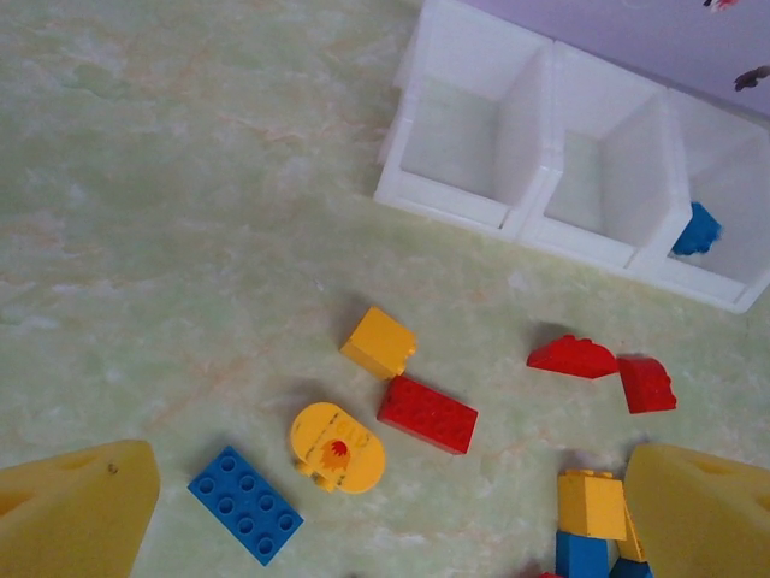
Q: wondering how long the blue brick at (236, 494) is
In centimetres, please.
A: 6.4 cm.
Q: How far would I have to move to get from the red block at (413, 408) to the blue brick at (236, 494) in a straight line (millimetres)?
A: 123 mm.
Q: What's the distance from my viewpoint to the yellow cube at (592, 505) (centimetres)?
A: 32.4 cm.
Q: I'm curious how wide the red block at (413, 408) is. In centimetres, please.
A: 3.3 cm.
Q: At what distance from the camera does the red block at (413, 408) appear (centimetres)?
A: 32.3 cm.
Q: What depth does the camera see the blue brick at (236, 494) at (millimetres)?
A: 277 mm.
